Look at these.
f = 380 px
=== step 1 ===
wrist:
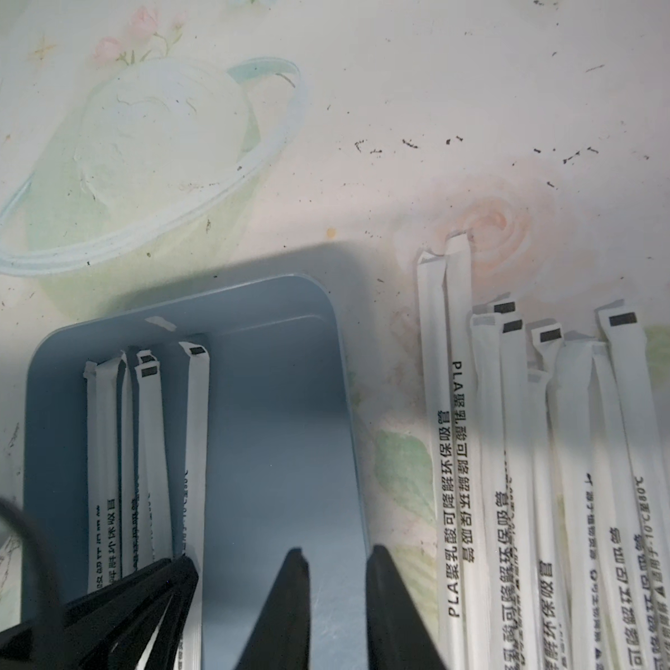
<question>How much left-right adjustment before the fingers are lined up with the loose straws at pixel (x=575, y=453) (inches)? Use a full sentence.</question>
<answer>I need to move sideways to line up with the loose straws at pixel (x=575, y=453), and the move is 4.5 inches to the right.</answer>
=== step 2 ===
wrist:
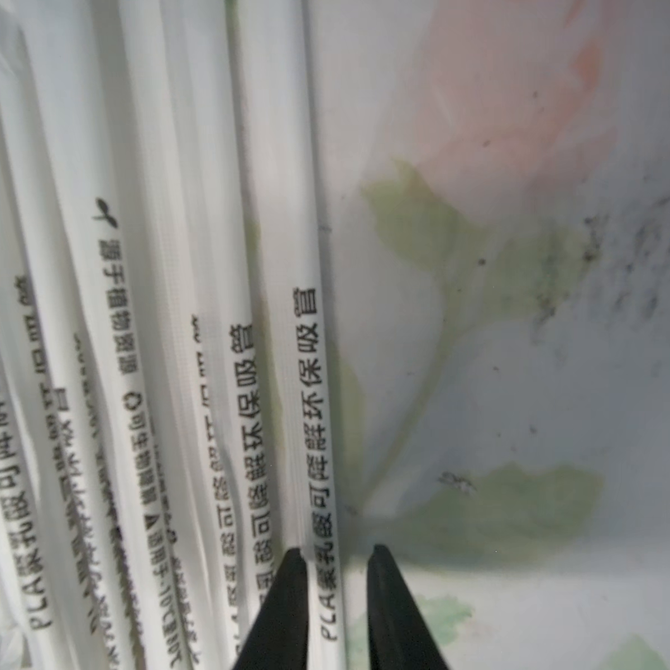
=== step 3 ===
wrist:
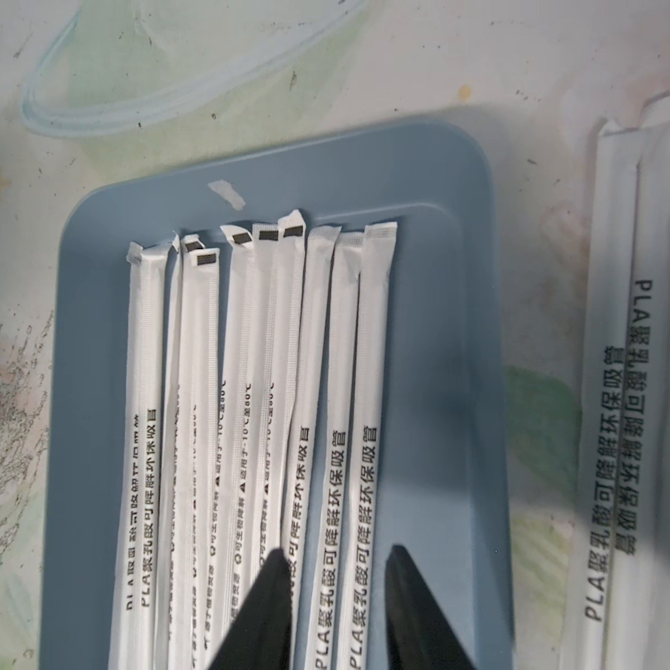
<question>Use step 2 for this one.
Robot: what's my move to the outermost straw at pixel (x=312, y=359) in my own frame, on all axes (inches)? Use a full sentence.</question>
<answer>My fingers reach the outermost straw at pixel (x=312, y=359) once I move 0.1 inches to the left, 1.7 inches up and 0.7 inches forward.</answer>
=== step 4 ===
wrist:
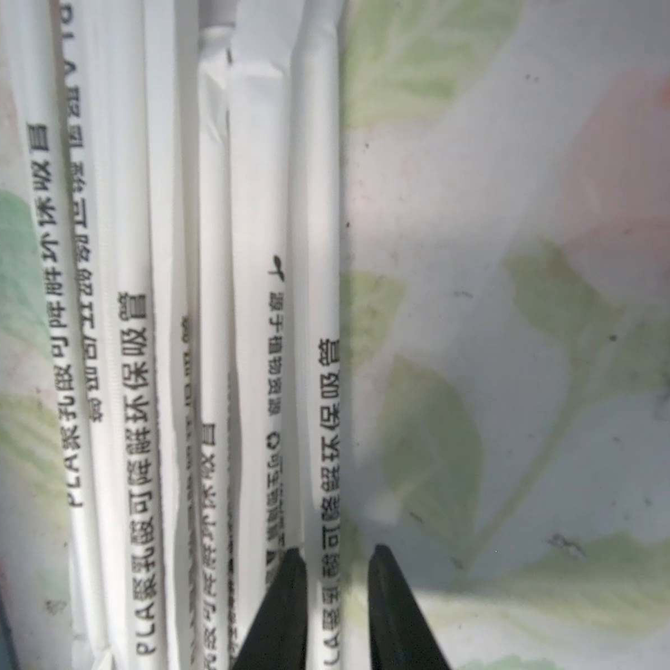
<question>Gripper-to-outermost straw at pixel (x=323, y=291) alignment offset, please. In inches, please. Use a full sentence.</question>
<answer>The sideways and vertical offset from the gripper's axis to the outermost straw at pixel (x=323, y=291) is 0.0 inches to the left and 2.3 inches up.</answer>
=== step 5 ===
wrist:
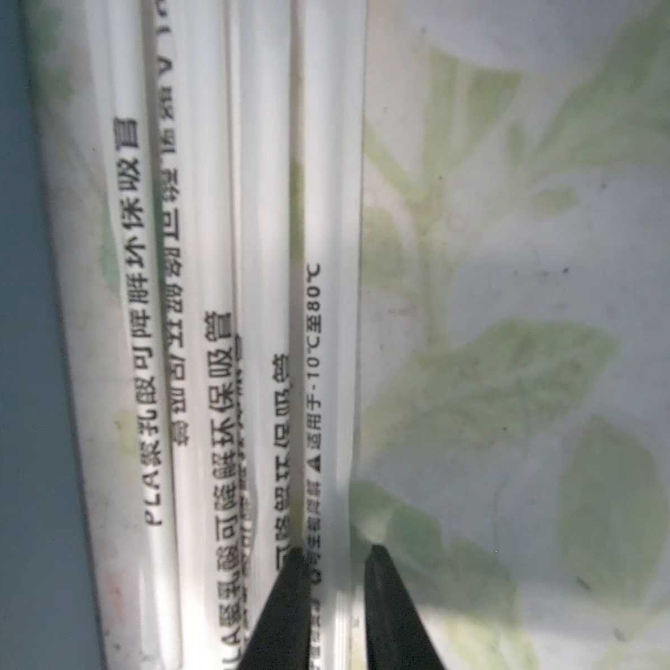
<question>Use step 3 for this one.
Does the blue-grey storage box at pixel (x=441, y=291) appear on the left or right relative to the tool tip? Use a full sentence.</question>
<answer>Horizontally, the blue-grey storage box at pixel (x=441, y=291) is offset from the gripper to the right.</answer>
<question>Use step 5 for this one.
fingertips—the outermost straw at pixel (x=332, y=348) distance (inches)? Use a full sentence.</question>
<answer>The straight-line distance between the gripper tips and the outermost straw at pixel (x=332, y=348) is 2.0 inches.</answer>
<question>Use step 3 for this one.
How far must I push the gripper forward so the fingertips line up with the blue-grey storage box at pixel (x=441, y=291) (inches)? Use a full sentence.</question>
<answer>Moving straight along its axis, the tool tip reaches the level of the blue-grey storage box at pixel (x=441, y=291) after 3.4 inches.</answer>
